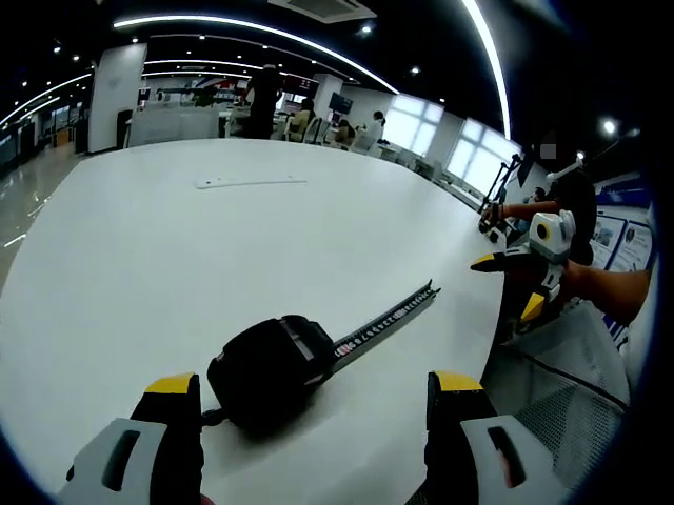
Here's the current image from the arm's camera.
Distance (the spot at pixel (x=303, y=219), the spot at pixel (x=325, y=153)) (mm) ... 821
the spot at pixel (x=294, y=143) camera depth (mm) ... 1039
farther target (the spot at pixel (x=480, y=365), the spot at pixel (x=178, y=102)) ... spot at pixel (x=178, y=102)
